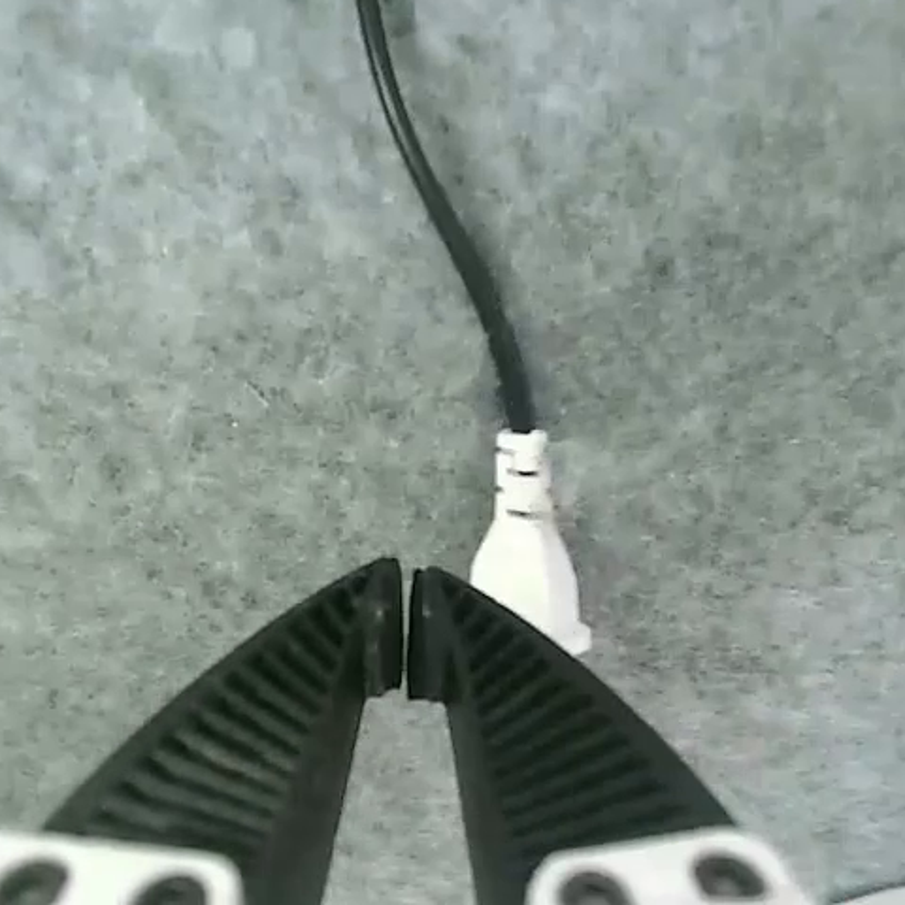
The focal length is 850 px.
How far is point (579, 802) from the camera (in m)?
0.09
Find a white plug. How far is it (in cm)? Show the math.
Pixel: (521, 570)
Edge pixels: (475, 558), (560, 539)
Apparent span = sqrt((560 - 475)^2 + (558 - 539)^2) = 87 px
Actual span: about 1.6 cm
Depth = focal length * actual span / apparent span = 850 * 1.6 / 87 = 15.6 cm
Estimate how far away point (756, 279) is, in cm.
14.3
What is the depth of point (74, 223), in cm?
13.7
